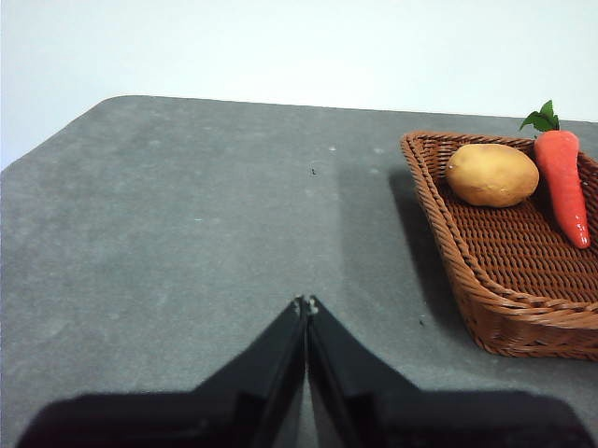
### Ranking the wicker basket and the carrot by distance from the camera, which comes out farther?
[A] the wicker basket
[B] the carrot
[B]

### Width of the potato greater than 5.8 centimetres?
[A] No
[B] Yes
[B]

### What's the depth of the potato in this frame?
[A] 39.6 centimetres
[B] 69.3 centimetres
[C] 121.1 centimetres
[A]

